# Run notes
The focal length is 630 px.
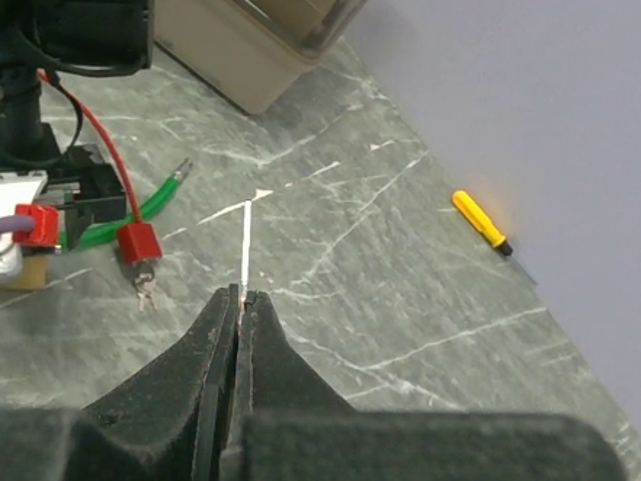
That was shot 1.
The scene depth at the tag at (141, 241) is 0.500m.
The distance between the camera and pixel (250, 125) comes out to 0.670m.
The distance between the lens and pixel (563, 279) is 0.782m.
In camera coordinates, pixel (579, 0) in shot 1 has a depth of 0.664m.
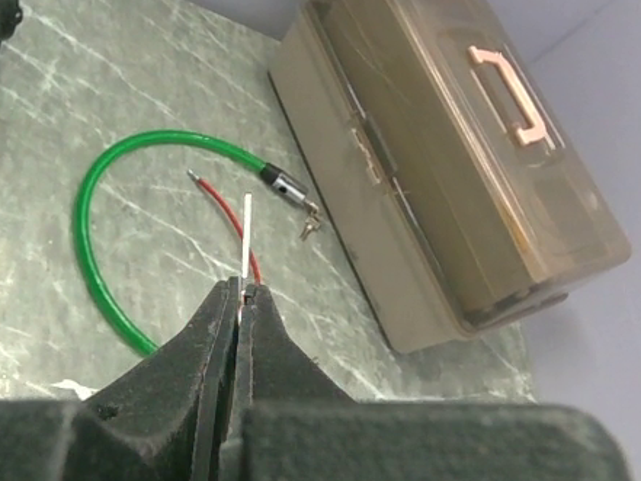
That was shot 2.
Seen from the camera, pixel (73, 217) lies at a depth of 0.559m.
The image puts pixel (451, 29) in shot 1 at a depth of 0.760m.
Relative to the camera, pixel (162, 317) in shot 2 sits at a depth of 0.571m.
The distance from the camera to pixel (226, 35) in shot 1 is 0.603m.
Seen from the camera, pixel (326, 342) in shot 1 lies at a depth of 0.590m.
